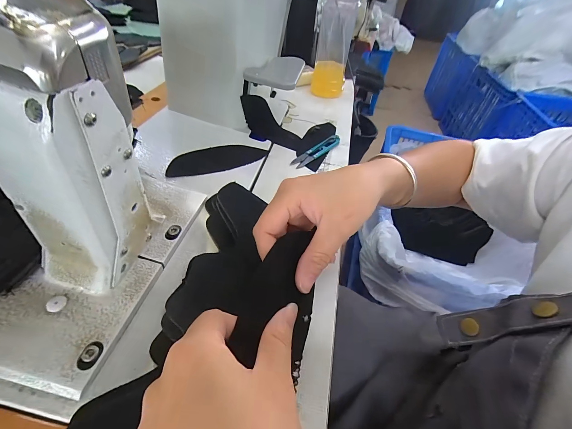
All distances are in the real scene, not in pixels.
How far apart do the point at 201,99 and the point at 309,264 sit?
356 millimetres

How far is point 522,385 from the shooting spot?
0.18 m

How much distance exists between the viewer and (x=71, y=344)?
179 millimetres

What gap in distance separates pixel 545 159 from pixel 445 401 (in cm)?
25.8

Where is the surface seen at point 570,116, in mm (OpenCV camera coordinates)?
(1556, -537, 1444)

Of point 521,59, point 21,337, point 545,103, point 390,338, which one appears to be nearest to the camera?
point 21,337

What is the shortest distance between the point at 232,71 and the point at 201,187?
0.19m

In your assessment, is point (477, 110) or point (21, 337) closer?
point (21, 337)

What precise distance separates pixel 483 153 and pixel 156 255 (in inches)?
13.73

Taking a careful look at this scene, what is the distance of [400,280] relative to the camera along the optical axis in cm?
49.5

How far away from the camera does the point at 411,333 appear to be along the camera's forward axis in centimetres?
35.9

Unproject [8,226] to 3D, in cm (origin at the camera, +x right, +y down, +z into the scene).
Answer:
(-17.6, 0.8, 16.7)

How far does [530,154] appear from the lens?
0.24 metres

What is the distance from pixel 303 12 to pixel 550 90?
159.8cm

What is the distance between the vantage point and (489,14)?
2.00 m

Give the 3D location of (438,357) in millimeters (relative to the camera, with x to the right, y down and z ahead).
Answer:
(188, 177, 326)

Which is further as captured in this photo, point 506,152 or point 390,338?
point 390,338

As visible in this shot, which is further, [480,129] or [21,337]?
[480,129]

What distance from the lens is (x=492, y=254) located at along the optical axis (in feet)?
2.29

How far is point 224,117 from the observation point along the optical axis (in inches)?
17.38

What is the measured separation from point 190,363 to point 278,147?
1.099ft

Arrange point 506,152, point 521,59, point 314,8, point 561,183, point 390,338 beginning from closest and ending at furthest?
point 561,183 < point 506,152 < point 390,338 < point 314,8 < point 521,59

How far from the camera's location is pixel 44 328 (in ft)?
0.59
